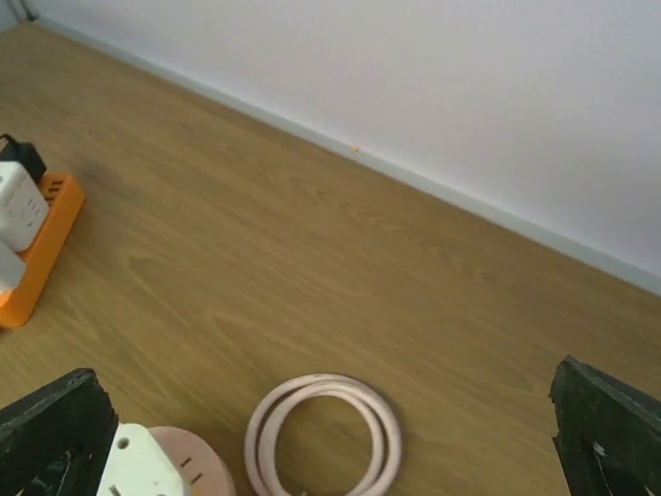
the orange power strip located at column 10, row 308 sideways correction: left by 262 millimeters
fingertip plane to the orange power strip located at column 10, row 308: 243 millimeters
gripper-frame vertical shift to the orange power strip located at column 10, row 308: down by 154 millimeters
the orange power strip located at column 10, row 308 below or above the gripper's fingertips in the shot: above
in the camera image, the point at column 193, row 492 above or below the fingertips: below
